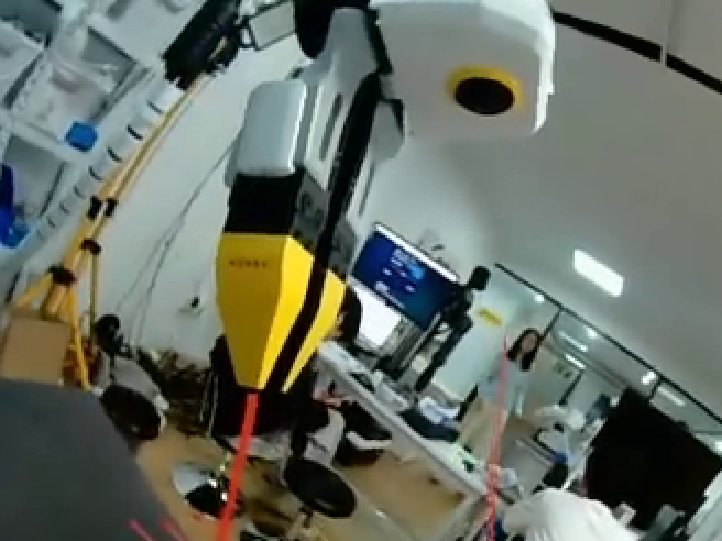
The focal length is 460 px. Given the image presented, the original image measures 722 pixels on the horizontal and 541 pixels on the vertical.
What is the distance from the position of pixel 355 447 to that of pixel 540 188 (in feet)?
8.66

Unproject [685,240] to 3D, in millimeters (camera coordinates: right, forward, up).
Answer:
(2110, 2559, 305)

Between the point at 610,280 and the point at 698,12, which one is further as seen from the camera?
the point at 610,280

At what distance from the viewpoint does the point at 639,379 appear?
14.844 ft

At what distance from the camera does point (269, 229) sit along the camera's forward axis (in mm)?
138

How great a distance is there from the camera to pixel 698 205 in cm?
215.8

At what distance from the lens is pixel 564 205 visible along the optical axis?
12.246 ft

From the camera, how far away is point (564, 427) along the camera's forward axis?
2782 millimetres

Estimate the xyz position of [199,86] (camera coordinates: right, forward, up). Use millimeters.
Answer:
(-863, 2148, 952)

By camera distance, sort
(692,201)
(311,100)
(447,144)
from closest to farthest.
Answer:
(311,100) < (692,201) < (447,144)

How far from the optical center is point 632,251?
3.37m

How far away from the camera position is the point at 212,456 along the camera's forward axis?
7.063 ft

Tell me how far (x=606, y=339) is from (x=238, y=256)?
575.6 cm

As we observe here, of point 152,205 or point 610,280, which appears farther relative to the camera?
point 610,280

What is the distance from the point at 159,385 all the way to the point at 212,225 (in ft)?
3.18

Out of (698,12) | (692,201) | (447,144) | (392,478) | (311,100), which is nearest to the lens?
(311,100)

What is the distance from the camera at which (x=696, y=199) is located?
6.995 ft

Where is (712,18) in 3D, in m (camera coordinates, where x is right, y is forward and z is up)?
(1.108, 1.136, 1.011)

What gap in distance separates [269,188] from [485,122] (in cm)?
9.4

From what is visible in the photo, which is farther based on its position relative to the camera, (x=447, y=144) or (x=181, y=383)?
(x=447, y=144)

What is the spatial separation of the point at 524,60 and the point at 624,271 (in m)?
4.40

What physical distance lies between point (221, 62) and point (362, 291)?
5.091 ft

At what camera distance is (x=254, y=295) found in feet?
0.46
